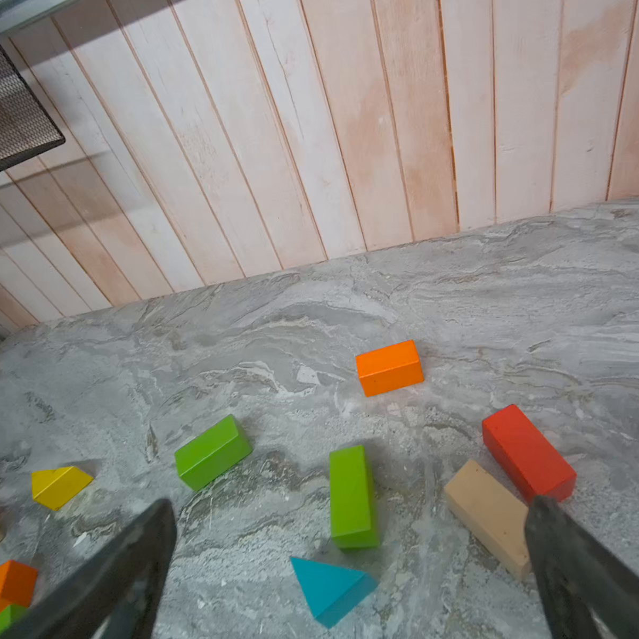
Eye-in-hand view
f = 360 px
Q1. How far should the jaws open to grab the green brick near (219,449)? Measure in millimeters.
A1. To grasp the green brick near (219,449), the gripper must open about 40 millimeters.

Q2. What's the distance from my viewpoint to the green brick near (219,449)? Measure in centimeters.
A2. The green brick near (219,449) is at a depth of 33.1 centimeters.

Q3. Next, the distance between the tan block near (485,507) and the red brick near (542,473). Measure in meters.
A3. The 3D distance between the tan block near (485,507) and the red brick near (542,473) comes to 0.043 meters.

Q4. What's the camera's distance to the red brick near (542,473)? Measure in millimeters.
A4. The red brick near (542,473) appears at a camera distance of 234 millimeters.

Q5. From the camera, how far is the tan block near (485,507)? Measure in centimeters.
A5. The camera sees the tan block near (485,507) at a depth of 23.0 centimeters.

